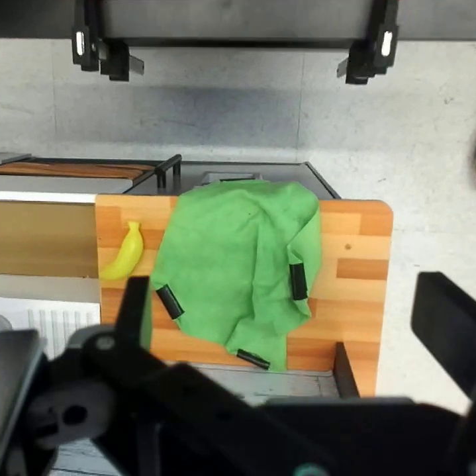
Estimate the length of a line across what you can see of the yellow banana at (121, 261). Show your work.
True span: about 8.2 cm
Endpoints: (111, 280), (140, 231)
Apparent span = sqrt((140 - 111)^2 + (280 - 231)^2) = 57 px
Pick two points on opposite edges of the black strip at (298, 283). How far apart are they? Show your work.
True span: about 4.8 cm
Endpoints: (296, 264), (300, 300)
Apparent span = sqrt((300 - 296)^2 + (300 - 264)^2) = 36 px
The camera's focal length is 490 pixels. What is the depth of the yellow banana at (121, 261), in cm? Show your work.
Distance = focal length * true span / apparent span = 490 * 8.2 / 57 = 70.5 cm
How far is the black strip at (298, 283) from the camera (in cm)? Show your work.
Distance = focal length * true span / apparent span = 490 * 4.8 / 36 = 65.3 cm
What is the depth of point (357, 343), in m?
0.66
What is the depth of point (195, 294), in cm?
66.8
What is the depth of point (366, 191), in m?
1.17
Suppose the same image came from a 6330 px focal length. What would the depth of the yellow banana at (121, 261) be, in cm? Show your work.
Distance = focal length * true span / apparent span = 6330 * 8.2 / 57 = 910.6 cm
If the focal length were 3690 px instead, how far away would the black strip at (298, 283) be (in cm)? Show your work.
Distance = focal length * true span / apparent span = 3690 * 4.8 / 36 = 492.0 cm
